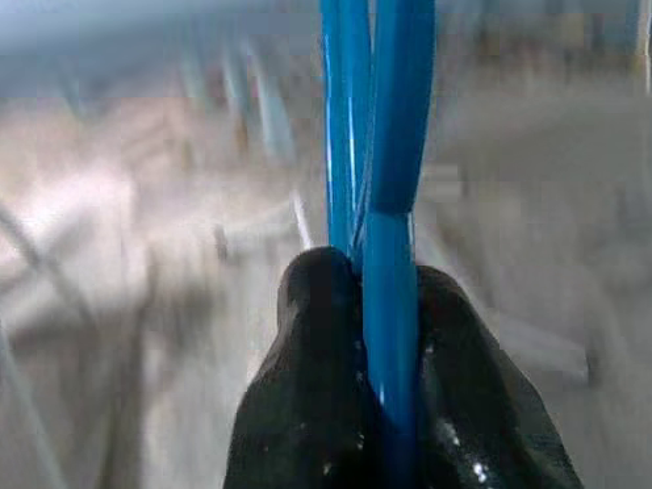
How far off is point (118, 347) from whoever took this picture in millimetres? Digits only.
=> 945
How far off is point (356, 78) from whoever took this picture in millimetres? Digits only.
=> 113
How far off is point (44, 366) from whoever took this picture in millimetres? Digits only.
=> 926
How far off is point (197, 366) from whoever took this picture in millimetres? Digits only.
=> 912
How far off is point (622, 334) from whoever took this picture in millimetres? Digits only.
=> 908
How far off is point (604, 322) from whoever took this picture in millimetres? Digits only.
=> 926
